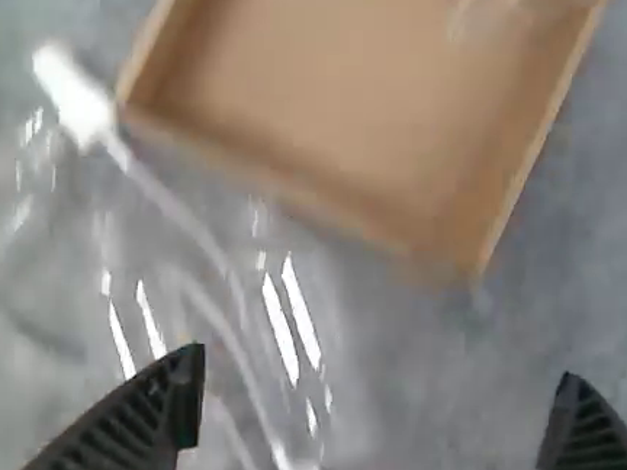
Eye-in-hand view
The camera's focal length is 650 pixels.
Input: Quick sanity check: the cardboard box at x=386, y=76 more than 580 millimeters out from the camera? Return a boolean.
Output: False
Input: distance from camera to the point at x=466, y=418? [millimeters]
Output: 298 millimeters.
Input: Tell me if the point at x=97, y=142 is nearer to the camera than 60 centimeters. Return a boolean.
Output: True
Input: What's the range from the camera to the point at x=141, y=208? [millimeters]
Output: 284 millimeters.
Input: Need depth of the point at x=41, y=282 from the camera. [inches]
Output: 10.9 inches.
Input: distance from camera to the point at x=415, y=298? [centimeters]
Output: 29.8 centimeters.
